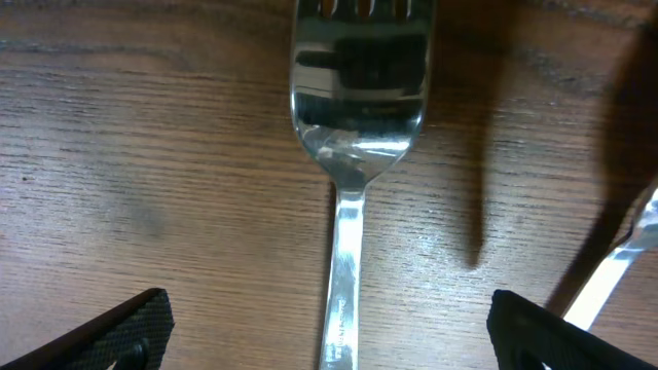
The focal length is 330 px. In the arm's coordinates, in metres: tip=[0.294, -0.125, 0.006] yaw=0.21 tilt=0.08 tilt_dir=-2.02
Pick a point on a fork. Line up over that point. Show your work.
Fork: at (362, 47)
Going straight down, the gripper lands at: (327, 278)
Error right in the image ≈ 0.007 m
Error up in the image ≈ 0.067 m
Image right, in the arm's axes = (cos(yaw), sin(yaw)) = (cos(0.21), sin(0.21)) = (0.978, 0.208)
Image up, in the arm's axes = (-sin(yaw), cos(yaw)) = (-0.208, 0.978)
Move = error right × image right + error up × image up = 0.007 × (0.978, 0.208) + 0.067 × (-0.208, 0.978) = (-0.007, 0.067) m
Target = tip + move = (0.294, -0.125) + (-0.007, 0.067) = (0.287, -0.058) m
Distance to move = √((-0.007)² + 0.067²) = 0.067 m
Lined up before the move (within 0.02 m)? 0.067 ≥ 0.02, so no
